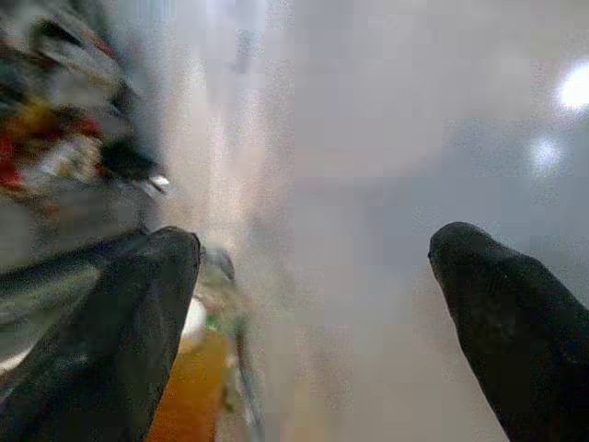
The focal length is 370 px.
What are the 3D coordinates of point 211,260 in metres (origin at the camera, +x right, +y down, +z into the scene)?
(-0.091, 0.046, 0.411)

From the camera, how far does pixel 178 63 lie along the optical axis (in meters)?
0.401

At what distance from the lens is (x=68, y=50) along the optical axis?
0.400 m

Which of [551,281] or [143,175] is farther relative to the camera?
[143,175]

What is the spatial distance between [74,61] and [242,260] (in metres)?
0.281

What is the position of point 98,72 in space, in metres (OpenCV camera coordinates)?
(-0.220, -0.165, 0.419)

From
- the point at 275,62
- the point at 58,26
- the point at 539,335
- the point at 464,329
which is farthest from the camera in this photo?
the point at 58,26

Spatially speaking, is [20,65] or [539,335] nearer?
[539,335]

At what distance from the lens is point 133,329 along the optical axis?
6.0cm

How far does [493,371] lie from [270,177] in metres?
0.256

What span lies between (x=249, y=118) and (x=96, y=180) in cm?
25.8

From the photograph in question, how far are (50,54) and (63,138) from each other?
88 millimetres

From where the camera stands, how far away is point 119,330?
0.057 metres

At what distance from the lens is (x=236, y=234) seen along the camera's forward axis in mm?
381

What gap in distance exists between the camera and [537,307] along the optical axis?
64mm

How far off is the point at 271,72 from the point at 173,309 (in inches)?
9.77

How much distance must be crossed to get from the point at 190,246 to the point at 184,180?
0.386m

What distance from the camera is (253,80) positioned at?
12.16 inches

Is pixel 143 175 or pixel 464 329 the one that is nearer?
pixel 464 329

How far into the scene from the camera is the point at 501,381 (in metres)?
0.074

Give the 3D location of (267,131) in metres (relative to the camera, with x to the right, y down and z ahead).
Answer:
(-0.022, -0.072, 0.307)

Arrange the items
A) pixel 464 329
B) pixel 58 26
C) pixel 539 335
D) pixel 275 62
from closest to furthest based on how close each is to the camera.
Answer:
pixel 539 335 → pixel 464 329 → pixel 275 62 → pixel 58 26

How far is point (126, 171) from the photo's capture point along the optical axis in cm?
45.8
